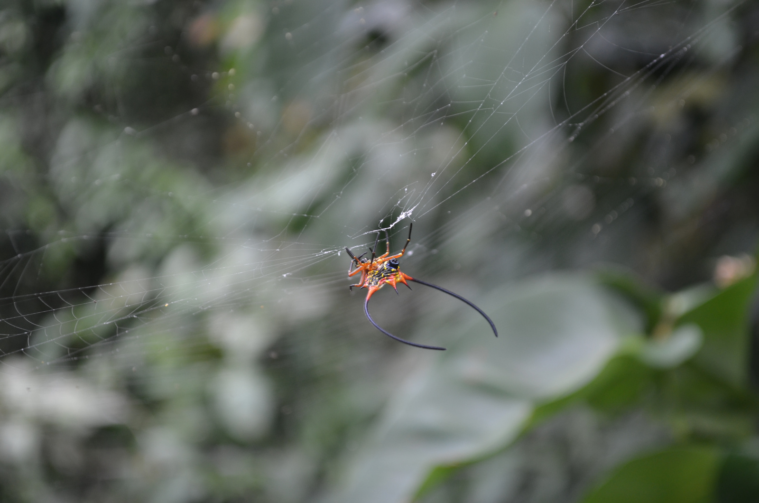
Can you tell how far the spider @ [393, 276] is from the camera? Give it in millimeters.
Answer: approximately 117mm
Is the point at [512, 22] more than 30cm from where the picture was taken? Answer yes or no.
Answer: no
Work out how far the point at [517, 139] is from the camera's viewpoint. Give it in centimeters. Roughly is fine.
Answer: approximately 16cm
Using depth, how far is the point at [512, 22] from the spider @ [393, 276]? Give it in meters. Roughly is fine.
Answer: approximately 0.08m
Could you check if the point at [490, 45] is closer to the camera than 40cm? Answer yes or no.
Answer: yes
